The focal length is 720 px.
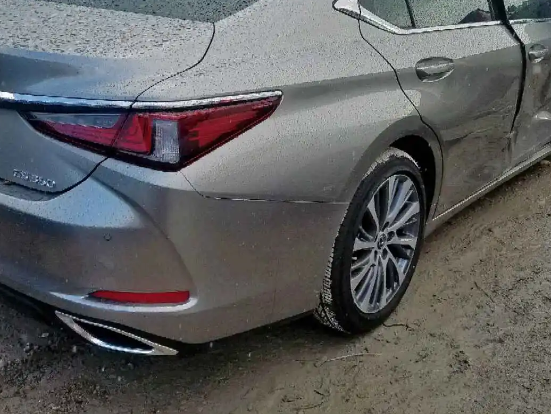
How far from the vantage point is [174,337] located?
7.07 feet

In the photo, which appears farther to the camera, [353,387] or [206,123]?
[353,387]

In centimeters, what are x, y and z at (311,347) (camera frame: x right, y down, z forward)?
(14, 54, 283)

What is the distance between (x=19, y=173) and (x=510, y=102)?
2405 mm

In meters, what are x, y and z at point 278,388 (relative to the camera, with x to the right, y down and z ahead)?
(0.01, 0.64, 2.60)

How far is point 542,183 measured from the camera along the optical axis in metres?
4.61

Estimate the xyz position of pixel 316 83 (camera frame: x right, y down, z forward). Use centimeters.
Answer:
(13, -40, 230)

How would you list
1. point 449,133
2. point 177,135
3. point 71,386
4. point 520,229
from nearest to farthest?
point 177,135
point 71,386
point 449,133
point 520,229

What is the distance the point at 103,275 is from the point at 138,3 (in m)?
1.02

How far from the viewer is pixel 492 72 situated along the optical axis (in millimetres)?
3277

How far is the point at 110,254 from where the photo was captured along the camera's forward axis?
2010 millimetres

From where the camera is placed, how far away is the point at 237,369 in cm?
270

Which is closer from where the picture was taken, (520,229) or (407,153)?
(407,153)

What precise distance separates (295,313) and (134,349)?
0.57 metres

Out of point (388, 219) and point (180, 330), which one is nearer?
point (180, 330)

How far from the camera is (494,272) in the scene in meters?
3.45

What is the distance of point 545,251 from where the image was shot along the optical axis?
3.66 m

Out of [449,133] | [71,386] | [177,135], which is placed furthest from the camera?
[449,133]

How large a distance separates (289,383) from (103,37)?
4.47 feet

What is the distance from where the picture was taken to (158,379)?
8.67 ft

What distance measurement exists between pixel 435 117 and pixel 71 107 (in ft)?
4.98

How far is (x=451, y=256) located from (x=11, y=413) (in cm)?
216

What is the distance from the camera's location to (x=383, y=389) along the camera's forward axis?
2599mm
